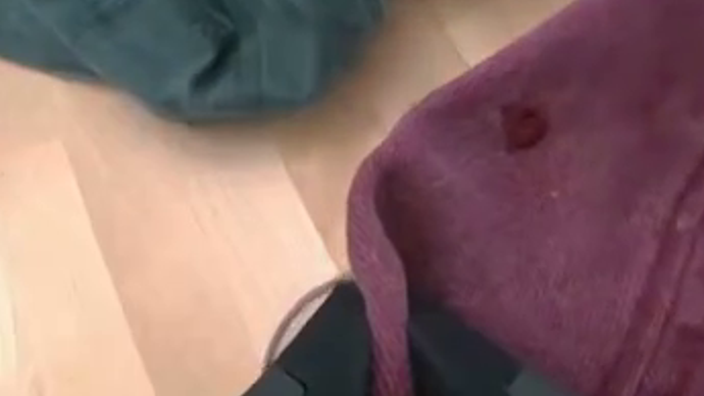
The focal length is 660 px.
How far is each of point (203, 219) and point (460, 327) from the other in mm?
228

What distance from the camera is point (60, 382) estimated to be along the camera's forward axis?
282mm

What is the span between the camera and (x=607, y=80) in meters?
0.146

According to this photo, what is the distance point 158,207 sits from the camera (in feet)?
0.996

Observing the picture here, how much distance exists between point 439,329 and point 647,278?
7.5 cm

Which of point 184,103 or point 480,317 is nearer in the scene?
point 480,317

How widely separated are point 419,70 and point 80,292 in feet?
0.610

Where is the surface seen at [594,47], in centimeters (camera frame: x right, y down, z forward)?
(5.1, -3.2, 14.3)

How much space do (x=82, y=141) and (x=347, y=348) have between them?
0.279 metres

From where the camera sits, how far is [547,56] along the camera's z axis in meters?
0.140

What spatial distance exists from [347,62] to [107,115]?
0.401 feet

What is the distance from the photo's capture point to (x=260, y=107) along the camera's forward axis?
29.1cm

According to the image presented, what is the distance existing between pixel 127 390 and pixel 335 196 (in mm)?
123

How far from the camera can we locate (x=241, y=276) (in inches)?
11.33

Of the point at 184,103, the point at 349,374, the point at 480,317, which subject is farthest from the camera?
the point at 184,103

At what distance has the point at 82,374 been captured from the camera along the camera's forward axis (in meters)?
0.282

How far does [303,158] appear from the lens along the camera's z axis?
0.303 metres

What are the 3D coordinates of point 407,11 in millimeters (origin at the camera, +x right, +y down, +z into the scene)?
(26, -89, 320)

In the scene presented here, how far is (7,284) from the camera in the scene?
11.82 inches

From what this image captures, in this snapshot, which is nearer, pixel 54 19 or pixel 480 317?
pixel 480 317

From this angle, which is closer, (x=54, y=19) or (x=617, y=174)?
(x=617, y=174)

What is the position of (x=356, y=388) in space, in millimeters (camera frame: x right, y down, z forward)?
(0, 20, 69)

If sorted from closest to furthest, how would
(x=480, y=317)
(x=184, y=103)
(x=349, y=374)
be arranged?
1. (x=349, y=374)
2. (x=480, y=317)
3. (x=184, y=103)
